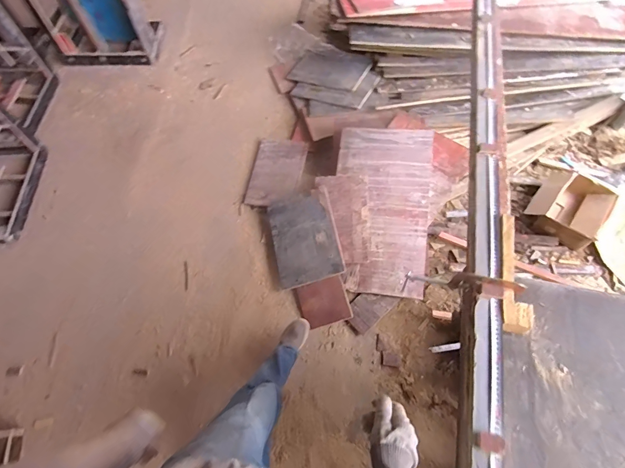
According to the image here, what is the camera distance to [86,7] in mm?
2036

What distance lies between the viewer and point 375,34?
1.935 meters

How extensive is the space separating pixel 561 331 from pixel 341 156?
1.239 meters

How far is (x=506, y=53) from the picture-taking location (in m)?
2.030

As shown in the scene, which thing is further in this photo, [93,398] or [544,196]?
[544,196]

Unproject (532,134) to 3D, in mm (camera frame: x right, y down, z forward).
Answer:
(1143, -514, 1829)

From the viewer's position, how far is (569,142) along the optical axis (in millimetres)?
1854

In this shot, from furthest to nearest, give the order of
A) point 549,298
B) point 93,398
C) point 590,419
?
point 93,398 > point 549,298 > point 590,419

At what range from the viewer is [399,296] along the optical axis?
1549 millimetres

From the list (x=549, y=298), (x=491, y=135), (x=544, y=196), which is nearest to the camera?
(x=549, y=298)

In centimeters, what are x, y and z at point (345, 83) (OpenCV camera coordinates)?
(19.6, -91.9, 212.8)

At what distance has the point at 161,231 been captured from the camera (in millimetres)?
1728

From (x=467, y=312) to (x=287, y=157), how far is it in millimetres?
1372

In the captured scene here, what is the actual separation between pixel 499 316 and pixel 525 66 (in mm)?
1860

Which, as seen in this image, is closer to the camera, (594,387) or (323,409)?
(594,387)

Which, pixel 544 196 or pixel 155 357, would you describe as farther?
pixel 544 196

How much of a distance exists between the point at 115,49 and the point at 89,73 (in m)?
0.262

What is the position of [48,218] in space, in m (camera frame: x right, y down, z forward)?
(-1.339, -0.075, 1.703)

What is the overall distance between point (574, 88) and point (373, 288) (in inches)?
61.37

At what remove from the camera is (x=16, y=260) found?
1.592 metres

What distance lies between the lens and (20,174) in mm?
1739

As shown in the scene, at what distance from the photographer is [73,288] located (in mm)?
1563

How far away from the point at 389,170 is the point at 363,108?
485 mm
